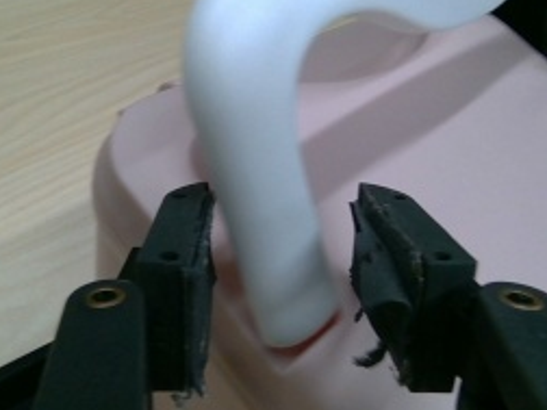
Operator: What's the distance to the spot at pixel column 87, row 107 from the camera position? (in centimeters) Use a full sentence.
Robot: The spot at pixel column 87, row 107 appears at a camera distance of 31.7 cm.
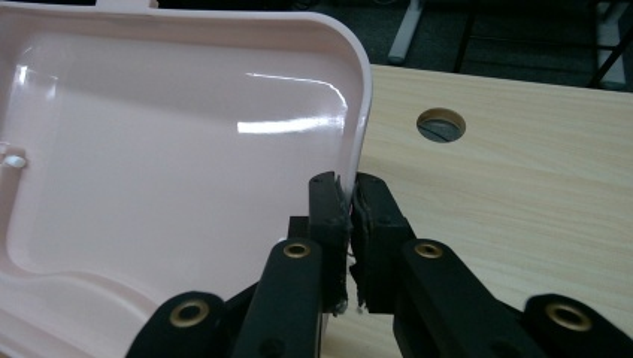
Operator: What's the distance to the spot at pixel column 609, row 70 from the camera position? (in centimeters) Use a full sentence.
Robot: The spot at pixel column 609, row 70 appears at a camera distance of 112.8 cm.
